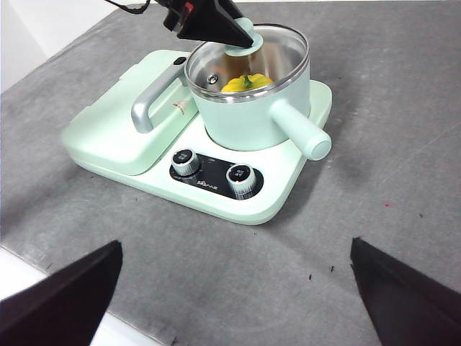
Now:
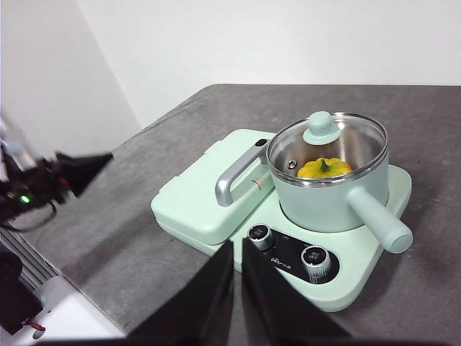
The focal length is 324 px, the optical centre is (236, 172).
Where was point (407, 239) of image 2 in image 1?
[326, 145]
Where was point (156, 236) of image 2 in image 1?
[74, 175]
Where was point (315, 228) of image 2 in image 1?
[240, 147]
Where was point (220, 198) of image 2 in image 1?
[138, 124]
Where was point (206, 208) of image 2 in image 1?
[124, 137]
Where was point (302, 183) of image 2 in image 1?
[225, 99]
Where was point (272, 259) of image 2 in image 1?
[199, 182]
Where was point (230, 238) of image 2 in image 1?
[153, 166]
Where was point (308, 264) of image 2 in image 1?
[234, 182]
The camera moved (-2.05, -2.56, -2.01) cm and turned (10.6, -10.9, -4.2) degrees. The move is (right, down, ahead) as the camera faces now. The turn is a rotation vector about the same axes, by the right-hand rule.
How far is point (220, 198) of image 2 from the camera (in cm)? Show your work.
Match in image 1: (138, 124)
Lens distortion: small
Corrected for the turn = (138, 124) rotated by (-10.6, 10.9, 4.2) degrees = (205, 181)
Disparity in y = 181 − 198 = -17 px
Pixels from centre = 181 − 172 = 9 px
Depth = (focal length × move down − pixels from centre × move ahead) / disparity = (324 × (-2.56) − 9 × (-2.01)) / (-17) = (-829.44 − (-18.09)) / (-17) = -811.35 / (-17) = 47.7 cm
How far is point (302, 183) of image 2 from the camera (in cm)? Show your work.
Match in image 1: (225, 99)
Lens distortion: small
Corrected for the turn = (225, 99) rotated by (-10.6, 10.9, 4.2) degrees = (290, 161)
Disparity in y = 161 − 183 = -22 px
Pixels from centre = 161 − 172 = -11 px
Depth = (focal length × move down − pixels from centre × move ahead) / disparity = (324 × (-2.56) − (-11) × (-2.01)) / (-22) = (-829.44 − 22.11) / (-22) = -851.55 / (-22) = 38.7 cm
